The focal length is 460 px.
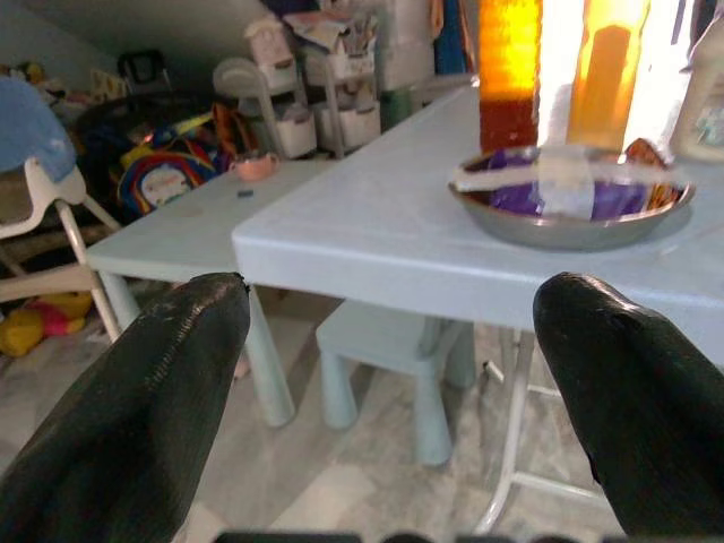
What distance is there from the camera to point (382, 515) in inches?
34.90

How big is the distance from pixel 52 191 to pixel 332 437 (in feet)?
3.155

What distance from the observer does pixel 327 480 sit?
96.4 cm

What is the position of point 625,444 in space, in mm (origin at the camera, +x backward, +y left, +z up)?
(-71, -40, -27)

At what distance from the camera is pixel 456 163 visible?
47.8cm

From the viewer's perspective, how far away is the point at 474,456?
97.4cm

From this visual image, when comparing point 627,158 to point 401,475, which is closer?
point 627,158

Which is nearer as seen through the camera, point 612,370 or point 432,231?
point 612,370

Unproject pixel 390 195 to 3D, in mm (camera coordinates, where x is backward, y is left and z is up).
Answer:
(-427, -22, 69)

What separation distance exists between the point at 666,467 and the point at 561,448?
102.8cm

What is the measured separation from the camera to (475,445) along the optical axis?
0.996 m

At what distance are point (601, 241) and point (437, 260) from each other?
0.103 metres

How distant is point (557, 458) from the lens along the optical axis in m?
0.944

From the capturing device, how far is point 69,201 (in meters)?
1.271

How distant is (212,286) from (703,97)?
18.22 inches

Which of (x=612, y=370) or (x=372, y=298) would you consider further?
(x=372, y=298)

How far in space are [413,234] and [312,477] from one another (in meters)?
0.793

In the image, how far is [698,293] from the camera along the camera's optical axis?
0.251m

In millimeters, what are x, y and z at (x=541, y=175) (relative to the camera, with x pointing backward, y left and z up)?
(-334, -126, 68)

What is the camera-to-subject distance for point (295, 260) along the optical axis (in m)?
0.359

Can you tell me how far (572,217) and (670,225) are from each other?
0.073 m

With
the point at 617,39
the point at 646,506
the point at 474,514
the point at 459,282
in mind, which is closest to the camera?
the point at 646,506

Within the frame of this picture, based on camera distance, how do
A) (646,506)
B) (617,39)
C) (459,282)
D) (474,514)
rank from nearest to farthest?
(646,506)
(459,282)
(617,39)
(474,514)
